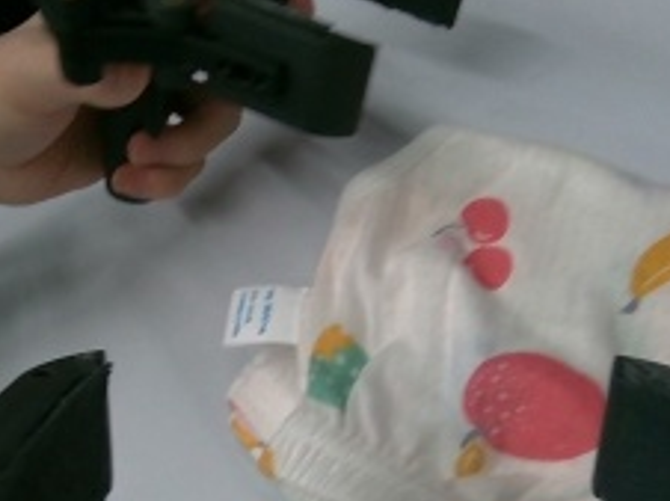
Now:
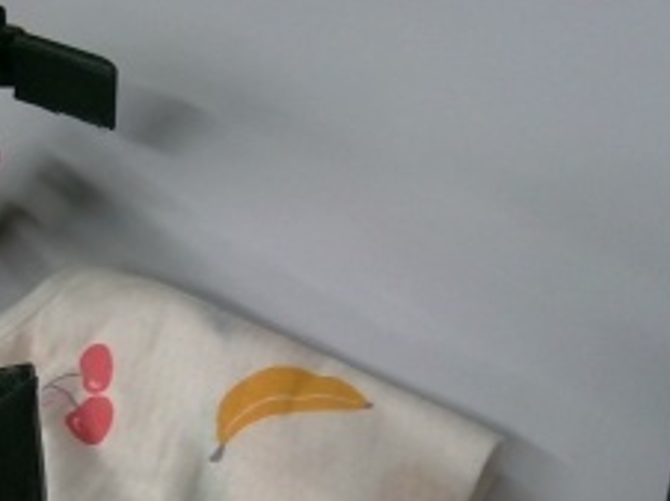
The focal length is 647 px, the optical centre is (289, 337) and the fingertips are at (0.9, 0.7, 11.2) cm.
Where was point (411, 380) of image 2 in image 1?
out of view
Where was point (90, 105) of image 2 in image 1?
[430, 2]
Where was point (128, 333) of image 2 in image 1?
[527, 186]
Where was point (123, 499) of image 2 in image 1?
[540, 338]
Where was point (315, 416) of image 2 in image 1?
out of view
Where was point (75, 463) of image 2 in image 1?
[485, 303]
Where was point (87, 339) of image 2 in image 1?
[472, 193]
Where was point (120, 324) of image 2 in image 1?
[515, 178]
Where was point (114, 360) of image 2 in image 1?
[510, 212]
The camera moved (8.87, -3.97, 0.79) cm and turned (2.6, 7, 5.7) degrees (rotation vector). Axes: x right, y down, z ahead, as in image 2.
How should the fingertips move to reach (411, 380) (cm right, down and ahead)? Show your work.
In image 1: out of view, so can't triangulate
Estimated depth ≈ 17.2 cm
Right of the camera = (x - centre x) * depth / focal length = (411 - 289) * 17.2 / 647 = 3.2 cm
Down from the camera = (y - centre y) * depth / focal length = (380 - 337) * 17.2 / 647 = 1.1 cm
From the fingertips = (right, down, depth) - fingertips = (3.2, 1.1, 17.2) - (0.9, 0.7, 11.2) = (2.3, 0.4, 6.0) cm
Between the fingers? no
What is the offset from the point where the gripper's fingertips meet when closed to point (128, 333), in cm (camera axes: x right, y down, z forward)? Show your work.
In image 1: (527, 186)
Lens distortion: small
Without the rotation = (527, 186) rotated by (-2.6, -7, -5.7) degrees = (425, 203)
Disparity in x = 425 - 128 = 297 px
Pixels from centre = 425 - 289 = 136 px
Depth = (focal length * move right - pixels from centre * move ahead) / disparity = (647 * 8.87 - 136 * 0.79) / 297 = (5738.89 - 107.44) / 297 = 5631.45 / 297 = 19.0 cm
Right of the camera = (x - centre x) * depth / focal length = (128 - 289) * 19.0 / 647 = -4.7 cm
Down from the camera = (y - centre y) * depth / focal length = (333 - 337) * 19.0 / 647 = -0.1 cm
From the fingertips = (right, down, depth) - fingertips = (-4.7, -0.1, 19.0) - (0.9, 0.7, 11.2) = (-5.6, -0.8, 7.8) cm
Between the fingers? no
